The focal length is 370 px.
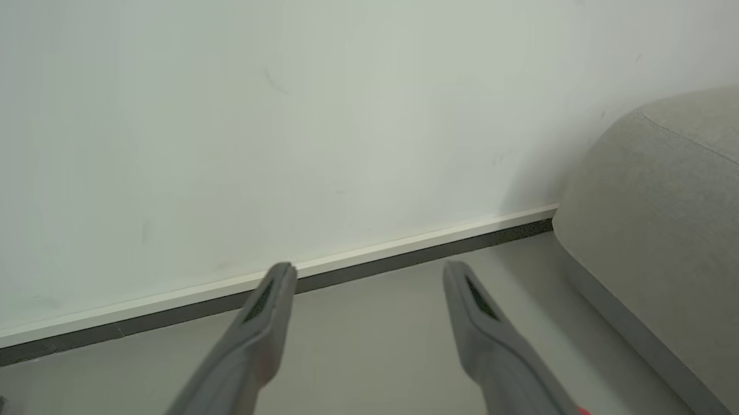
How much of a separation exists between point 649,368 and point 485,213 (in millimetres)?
355

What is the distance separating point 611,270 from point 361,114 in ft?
1.348

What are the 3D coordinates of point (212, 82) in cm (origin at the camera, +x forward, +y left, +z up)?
(41.7, 17.7, 14.0)

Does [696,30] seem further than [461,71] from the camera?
Yes

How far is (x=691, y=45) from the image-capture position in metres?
0.623

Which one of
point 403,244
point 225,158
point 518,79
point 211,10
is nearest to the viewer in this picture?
point 211,10

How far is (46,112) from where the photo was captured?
1.227 feet

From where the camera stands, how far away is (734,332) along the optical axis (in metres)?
0.363

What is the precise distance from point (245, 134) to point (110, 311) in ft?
1.145

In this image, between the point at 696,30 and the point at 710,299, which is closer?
the point at 710,299

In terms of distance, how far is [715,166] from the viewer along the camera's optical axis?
0.394m

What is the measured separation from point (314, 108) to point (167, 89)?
0.169m

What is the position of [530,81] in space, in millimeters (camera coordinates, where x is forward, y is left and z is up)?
(560, -238, 187)

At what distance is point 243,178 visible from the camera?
492 millimetres

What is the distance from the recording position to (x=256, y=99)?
1.457 feet

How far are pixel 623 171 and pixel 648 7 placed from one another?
27.2cm

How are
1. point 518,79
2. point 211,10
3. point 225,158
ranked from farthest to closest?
1. point 518,79
2. point 225,158
3. point 211,10

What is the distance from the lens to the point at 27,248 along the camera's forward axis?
1.440 feet

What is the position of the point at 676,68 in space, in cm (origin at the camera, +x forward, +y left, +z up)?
(64.3, -53.1, 24.3)

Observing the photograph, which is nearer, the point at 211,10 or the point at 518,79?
the point at 211,10

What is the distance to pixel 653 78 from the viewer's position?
64.0cm

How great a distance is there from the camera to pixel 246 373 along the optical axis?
0.069 m

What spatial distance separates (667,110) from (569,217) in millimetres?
187
